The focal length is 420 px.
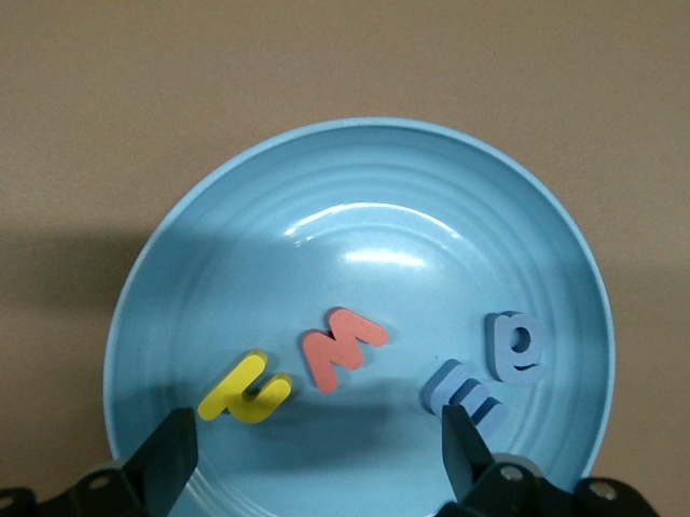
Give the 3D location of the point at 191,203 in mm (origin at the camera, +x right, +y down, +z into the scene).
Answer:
(-53, -20, 142)

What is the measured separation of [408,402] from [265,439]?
0.06 m

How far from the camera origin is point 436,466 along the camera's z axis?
183 millimetres

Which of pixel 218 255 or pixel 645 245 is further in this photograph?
pixel 645 245

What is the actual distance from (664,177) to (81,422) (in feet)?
0.93

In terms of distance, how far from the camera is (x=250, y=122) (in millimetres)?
169

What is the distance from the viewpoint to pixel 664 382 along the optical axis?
20.6cm

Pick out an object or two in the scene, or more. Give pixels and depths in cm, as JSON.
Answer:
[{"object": "red letter", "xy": [343, 347], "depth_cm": 16.8}, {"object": "yellow letter", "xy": [231, 390], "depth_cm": 16.3}, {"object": "sky blue plate", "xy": [356, 194], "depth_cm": 16.9}]

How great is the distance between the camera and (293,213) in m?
0.17

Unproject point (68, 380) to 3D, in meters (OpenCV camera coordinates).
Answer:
(-0.110, 0.048, 0.163)

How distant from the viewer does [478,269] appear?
181 mm

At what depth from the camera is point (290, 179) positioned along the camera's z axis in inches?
6.26

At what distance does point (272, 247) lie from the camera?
0.546ft

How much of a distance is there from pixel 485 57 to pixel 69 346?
0.695 feet

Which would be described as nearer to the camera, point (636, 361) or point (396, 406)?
point (396, 406)

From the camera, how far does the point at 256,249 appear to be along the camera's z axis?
16.5 cm

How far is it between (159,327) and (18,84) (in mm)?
106
